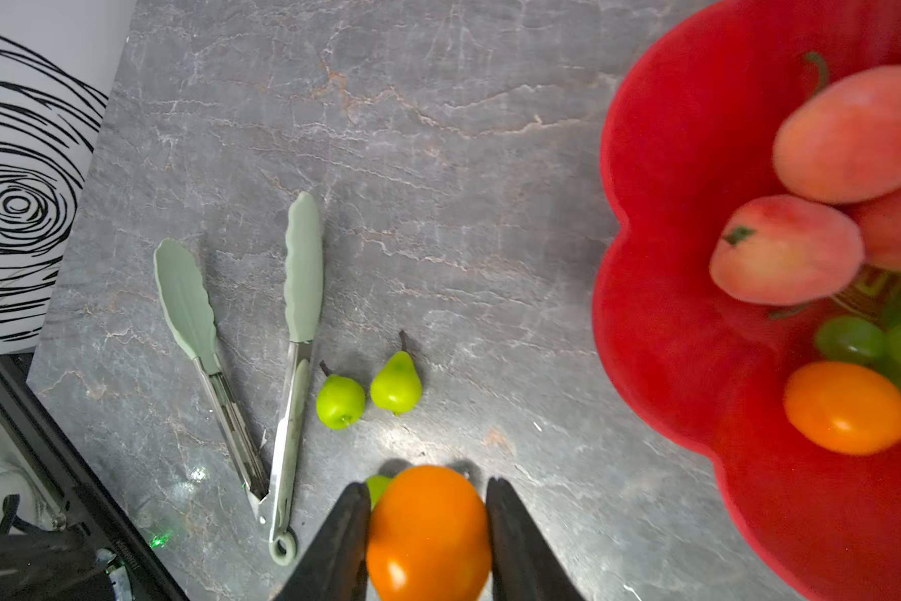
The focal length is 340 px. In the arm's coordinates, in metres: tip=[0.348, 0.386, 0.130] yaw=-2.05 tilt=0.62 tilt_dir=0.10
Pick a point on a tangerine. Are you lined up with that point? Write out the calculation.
Tangerine: at (428, 533)
Where the gripper would land if lowered straight down: (429, 498)
Gap right in the picture ≈ 0.006 m
Gap up in the picture ≈ 0.001 m
Picture right, in the arm's axes = (cos(yaw), sin(yaw)) = (cos(-2.05), sin(-2.05)) = (-0.461, -0.887)
Picture up, in the arm's axes = (-sin(yaw), cos(yaw)) = (0.887, -0.461)
Move = gap right × picture right + gap up × picture up = 0.006 × (-0.461, -0.887) + 0.001 × (0.887, -0.461) = (-0.002, -0.006) m
Target = tip + move = (0.348, 0.386) + (-0.002, -0.006) = (0.346, 0.380) m
Length of the move = √((-0.002)² + (-0.006)²) = 0.006 m
Lined up (within 0.02 m)? 0.006 < 0.02, so yes
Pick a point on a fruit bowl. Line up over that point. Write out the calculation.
Fruit bowl: at (687, 326)
Where the gripper would land if lowered straight down: (429, 498)
Gap right in the picture ≈ 0.088 m
Gap up in the picture ≈ 0.045 m
Picture right, in the arm's axes = (cos(yaw), sin(yaw)) = (cos(-2.05), sin(-2.05)) = (-0.461, -0.887)
Picture up, in the arm's axes = (-sin(yaw), cos(yaw)) = (0.887, -0.461)
Move = gap right × picture right + gap up × picture up = 0.088 × (-0.461, -0.887) + 0.045 × (0.887, -0.461) = (-0.001, -0.099) m
Target = tip + move = (0.348, 0.386) + (-0.001, -0.099) = (0.347, 0.287) m
Length of the move = √((-0.001)² + (-0.099)²) = 0.099 m
Lined up before the move (within 0.02 m)? 0.099 ≥ 0.02, so no
